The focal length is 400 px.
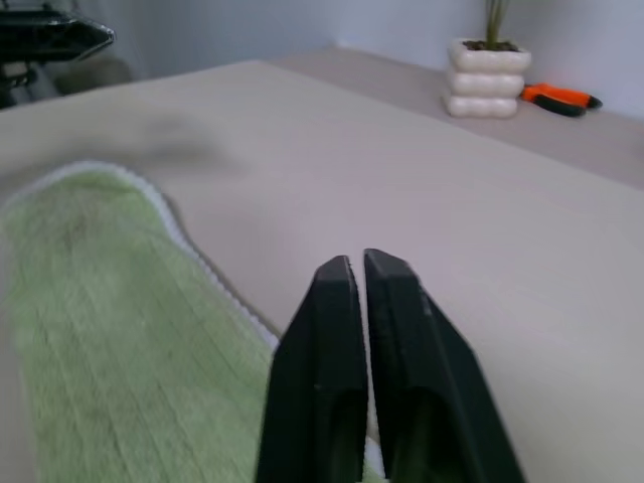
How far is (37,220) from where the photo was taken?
0.318 metres

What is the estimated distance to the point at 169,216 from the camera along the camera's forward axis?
320 mm

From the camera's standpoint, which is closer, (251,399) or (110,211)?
(251,399)

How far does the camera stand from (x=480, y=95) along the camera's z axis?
0.493m

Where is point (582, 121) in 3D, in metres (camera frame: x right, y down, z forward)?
(0.330, -0.148, 0.499)

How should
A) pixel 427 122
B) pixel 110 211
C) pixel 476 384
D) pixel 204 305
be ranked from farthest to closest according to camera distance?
pixel 427 122, pixel 110 211, pixel 204 305, pixel 476 384

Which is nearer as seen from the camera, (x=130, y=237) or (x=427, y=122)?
(x=130, y=237)

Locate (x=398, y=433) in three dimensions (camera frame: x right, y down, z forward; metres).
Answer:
(0.012, 0.030, 0.062)

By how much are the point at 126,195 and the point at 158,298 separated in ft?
0.468

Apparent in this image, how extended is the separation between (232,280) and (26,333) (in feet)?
0.399

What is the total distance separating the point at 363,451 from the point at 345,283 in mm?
30

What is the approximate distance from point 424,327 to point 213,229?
0.261 m

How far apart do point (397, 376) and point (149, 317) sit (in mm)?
209

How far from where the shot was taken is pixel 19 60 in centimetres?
25.9

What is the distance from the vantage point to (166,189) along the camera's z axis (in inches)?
13.97

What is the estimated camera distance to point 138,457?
16.8 cm

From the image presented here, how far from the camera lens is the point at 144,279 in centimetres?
26.2

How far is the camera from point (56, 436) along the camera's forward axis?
0.180m

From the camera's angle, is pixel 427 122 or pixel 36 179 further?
pixel 427 122

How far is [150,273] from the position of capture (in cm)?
26.6

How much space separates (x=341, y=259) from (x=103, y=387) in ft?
0.557

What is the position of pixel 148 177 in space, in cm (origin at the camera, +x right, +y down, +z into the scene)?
(-16.0, -5.7, 37.1)

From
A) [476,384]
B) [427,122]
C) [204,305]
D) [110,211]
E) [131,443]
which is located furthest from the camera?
[427,122]
